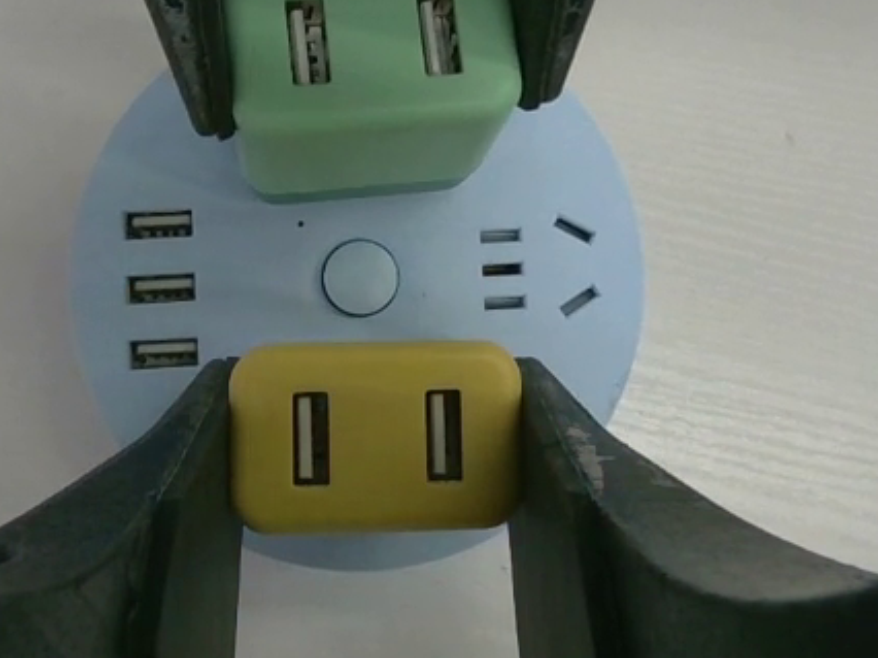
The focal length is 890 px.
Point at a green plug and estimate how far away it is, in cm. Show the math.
Location: (372, 36)
Endpoints: (234, 84), (517, 61)
Size in the image = sqrt((517 - 234)^2 + (84 - 61)^2) = 284 px
Actual size ≈ 3.8 cm
Depth = focal length * actual size / size in the image = 890 * 3.8 / 284 = 11.9 cm
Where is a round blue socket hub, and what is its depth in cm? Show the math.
Location: (499, 258)
Endpoints: (73, 263), (637, 238)
Size in the image = sqrt((637 - 73)^2 + (263 - 238)^2) = 565 px
Actual size ≈ 10.7 cm
Depth = focal length * actual size / size in the image = 890 * 10.7 / 565 = 16.9 cm
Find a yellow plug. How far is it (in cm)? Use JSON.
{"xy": [372, 423], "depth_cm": 11.2}
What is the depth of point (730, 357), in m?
0.20
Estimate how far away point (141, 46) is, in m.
0.23
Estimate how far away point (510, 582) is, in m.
0.03
